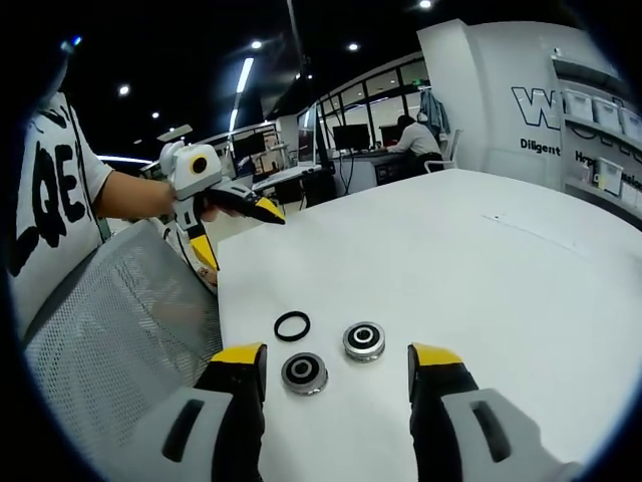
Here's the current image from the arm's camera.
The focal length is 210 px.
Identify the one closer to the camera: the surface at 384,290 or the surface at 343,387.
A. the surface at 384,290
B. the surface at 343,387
B

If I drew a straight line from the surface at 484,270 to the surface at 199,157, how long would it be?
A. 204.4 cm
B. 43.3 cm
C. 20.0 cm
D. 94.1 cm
B

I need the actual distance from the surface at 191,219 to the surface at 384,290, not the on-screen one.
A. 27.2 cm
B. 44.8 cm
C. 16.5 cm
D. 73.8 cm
A

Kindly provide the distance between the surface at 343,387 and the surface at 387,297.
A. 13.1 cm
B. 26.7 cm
A

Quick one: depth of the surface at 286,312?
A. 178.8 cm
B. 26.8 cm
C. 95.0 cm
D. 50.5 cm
B

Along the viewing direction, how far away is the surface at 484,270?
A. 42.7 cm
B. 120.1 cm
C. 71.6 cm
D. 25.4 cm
D

